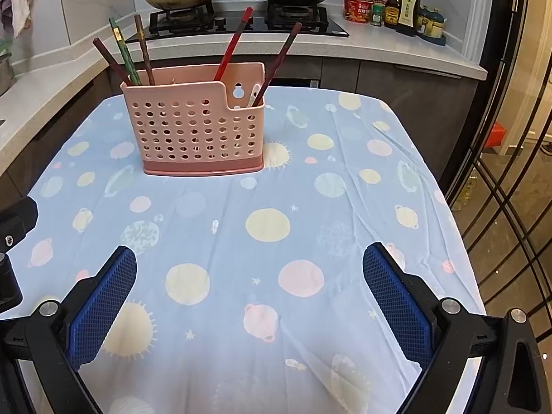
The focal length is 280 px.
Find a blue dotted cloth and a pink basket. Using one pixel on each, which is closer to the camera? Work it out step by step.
Blue dotted cloth: at (250, 339), depth ~ 23.5 cm
Pink basket: at (187, 124), depth ~ 35.4 cm
Compare the depths: 23.5 < 35.4
Closer to the camera: blue dotted cloth
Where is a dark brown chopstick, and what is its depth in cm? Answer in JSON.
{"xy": [99, 44], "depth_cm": 26.2}
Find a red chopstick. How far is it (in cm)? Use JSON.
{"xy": [247, 14], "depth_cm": 31.9}
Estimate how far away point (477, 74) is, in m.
0.715
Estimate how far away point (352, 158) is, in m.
0.435
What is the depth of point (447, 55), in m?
0.779
